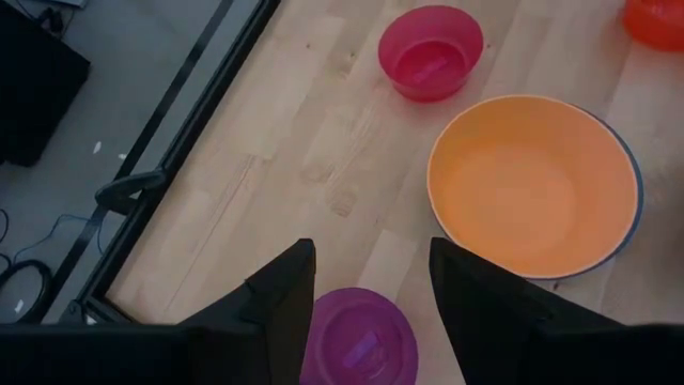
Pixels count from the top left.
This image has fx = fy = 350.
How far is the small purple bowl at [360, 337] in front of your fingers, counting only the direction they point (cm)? 18.9
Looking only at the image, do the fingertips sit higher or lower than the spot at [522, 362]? higher
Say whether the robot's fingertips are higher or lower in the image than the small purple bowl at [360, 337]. higher
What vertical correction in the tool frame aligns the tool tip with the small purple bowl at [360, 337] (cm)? down: 20.4
